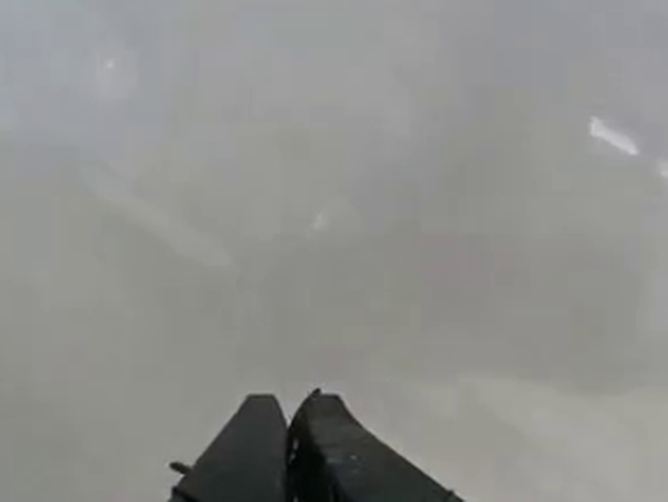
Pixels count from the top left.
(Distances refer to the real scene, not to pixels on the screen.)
Please determine how far apart point column 602, row 116 and point column 303, row 186 are.
7.0 centimetres.
Looking at this photo, is point column 357, row 445 or point column 303, row 186 farther from where the picture was taken?
Point column 303, row 186.
Now find how far point column 357, row 445 is from point column 24, row 422.
15.0 centimetres.
depth from camera for point column 174, row 251
19.6 centimetres.
What's the depth of point column 602, row 116 in this frame?
18.3 centimetres.
